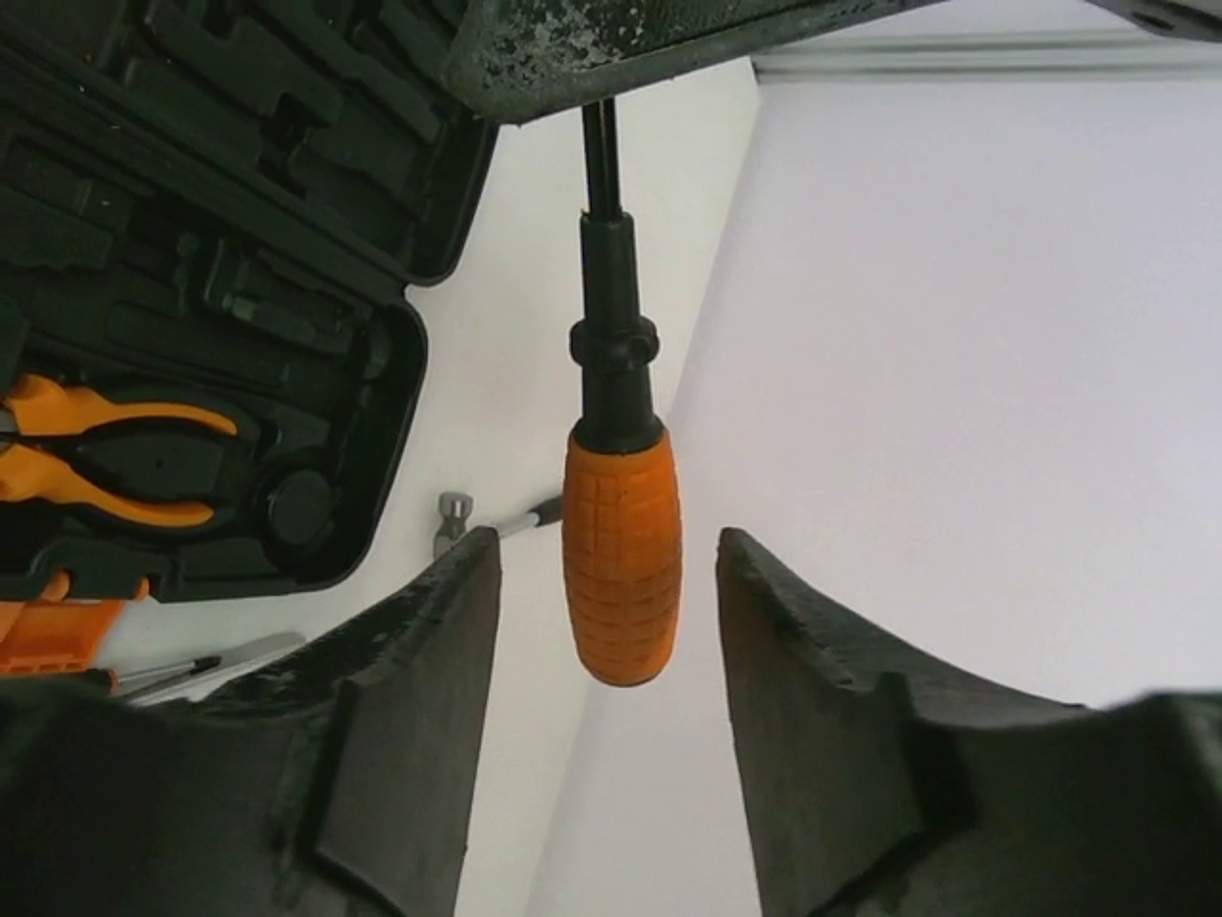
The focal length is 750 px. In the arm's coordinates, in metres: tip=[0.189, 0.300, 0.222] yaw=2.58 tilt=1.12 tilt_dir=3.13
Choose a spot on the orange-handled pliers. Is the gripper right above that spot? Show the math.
Orange-handled pliers: at (41, 409)
Spot straight below the gripper: (607, 542)
Error right in the picture ≈ -0.010 m
Error up in the picture ≈ -0.004 m
Picture right, in the arm's axes = (cos(yaw), sin(yaw)) = (cos(2.58), sin(2.58)) = (-0.846, 0.533)
Picture up, in the arm's axes = (-sin(yaw), cos(yaw)) = (-0.533, -0.846)
Move = error right × picture right + error up × picture up = -0.010 × (-0.846, 0.533) + (-0.004) × (-0.533, -0.846) = (0.011, -0.002) m
Target = tip + move = (0.189, 0.300) + (0.011, -0.002) = (0.200, 0.298) m
Distance to move = √(0.011² + (-0.002)²) = 0.011 m
Lined up (within 0.02 m)? 0.011 < 0.02, so yes
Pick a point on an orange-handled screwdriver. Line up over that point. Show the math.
Orange-handled screwdriver: at (621, 526)
Spot straight below the gripper: (607, 542)
Error right in the picture ≈ -0.002 m
Error up in the picture ≈ 0.006 m
Picture right, in the arm's axes = (cos(yaw), sin(yaw)) = (cos(2.58), sin(2.58)) = (-0.846, 0.533)
Picture up, in the arm's axes = (-sin(yaw), cos(yaw)) = (-0.533, -0.846)
Move = error right × picture right + error up × picture up = -0.002 × (-0.846, 0.533) + 0.006 × (-0.533, -0.846) = (-0.002, -0.006) m
Target = tip + move = (0.189, 0.300) + (-0.002, -0.006) = (0.187, 0.294) m
Distance to move = √((-0.002)² + (-0.006)²) = 0.006 m
Already lined up (within 0.02 m)? 0.006 < 0.02, so yes
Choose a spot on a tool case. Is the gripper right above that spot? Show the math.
Tool case: at (235, 176)
Spot straight below the gripper: (607, 542)
Error right in the picture ≈ 0.070 m (measured in the arm's xy plane; from this camera angle, the point appears left of the landing spot)
Error up in the picture ≈ 0.062 m
Picture right, in the arm's axes = (cos(yaw), sin(yaw)) = (cos(2.58), sin(2.58)) = (-0.846, 0.533)
Picture up, in the arm's axes = (-sin(yaw), cos(yaw)) = (-0.533, -0.846)
Move = error right × picture right + error up × picture up = 0.070 × (-0.846, 0.533) + 0.062 × (-0.533, -0.846) = (-0.092, -0.015) m
Target = tip + move = (0.189, 0.300) + (-0.092, -0.015) = (0.097, 0.285) m
Distance to move = √((-0.092)² + (-0.015)²) = 0.093 m
Lined up (within 0.02 m)? 0.093 ≥ 0.02, so no
